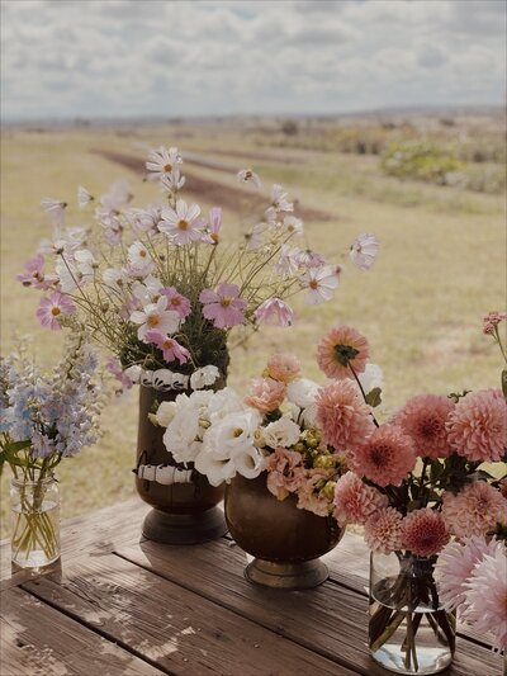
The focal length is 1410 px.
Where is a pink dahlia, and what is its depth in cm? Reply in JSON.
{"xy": [459, 568], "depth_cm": 158.3}
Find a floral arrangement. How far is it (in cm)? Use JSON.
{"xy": [175, 277], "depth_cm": 210.8}
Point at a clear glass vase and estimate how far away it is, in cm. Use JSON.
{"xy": [408, 615], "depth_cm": 171.8}
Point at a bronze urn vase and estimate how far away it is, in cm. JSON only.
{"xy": [279, 535], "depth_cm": 189.8}
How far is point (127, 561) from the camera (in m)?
2.06
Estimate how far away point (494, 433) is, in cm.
161.0
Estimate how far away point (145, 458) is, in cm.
211.7
